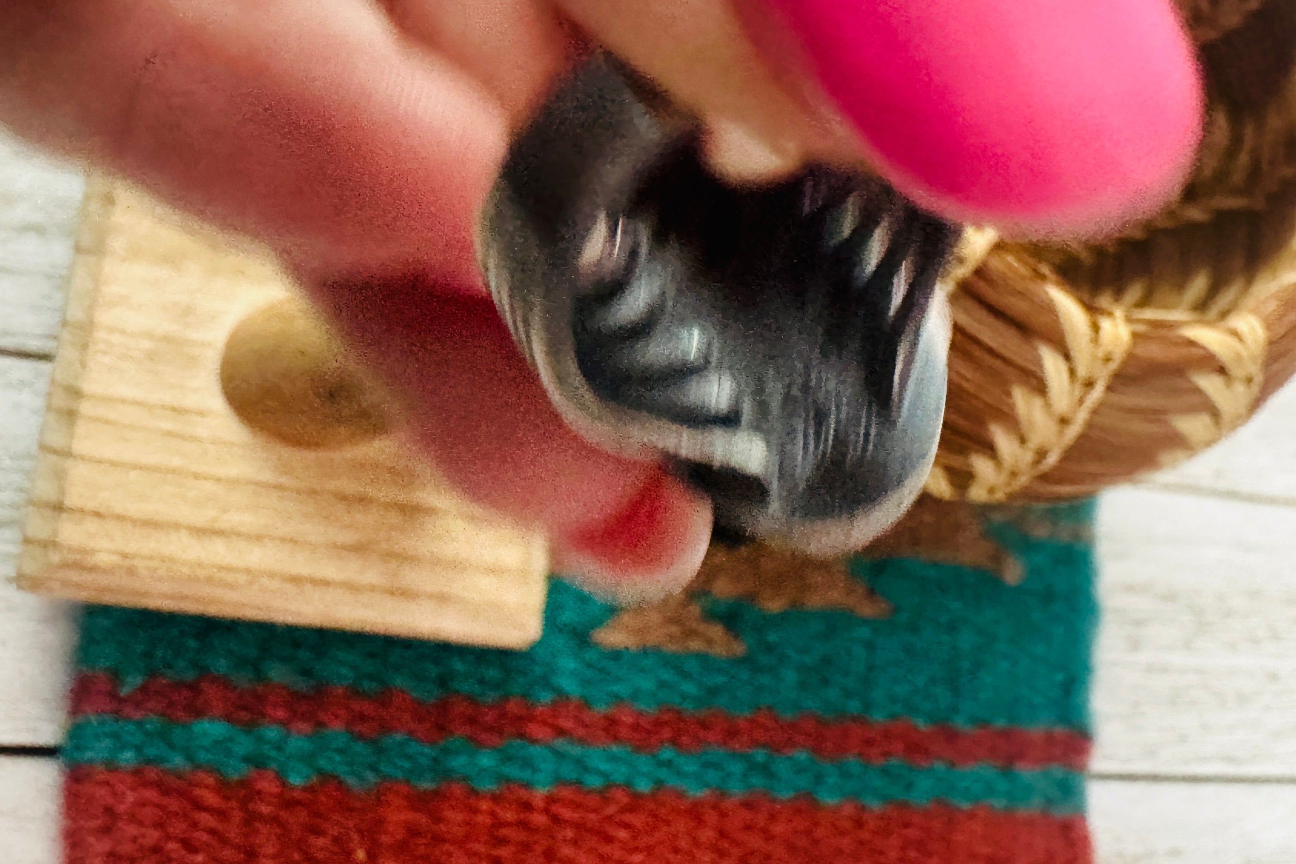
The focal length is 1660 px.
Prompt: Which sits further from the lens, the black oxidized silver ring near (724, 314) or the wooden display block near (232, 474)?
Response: The wooden display block

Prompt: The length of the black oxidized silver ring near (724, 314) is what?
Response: 26 mm

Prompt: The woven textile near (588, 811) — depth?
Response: 168 mm

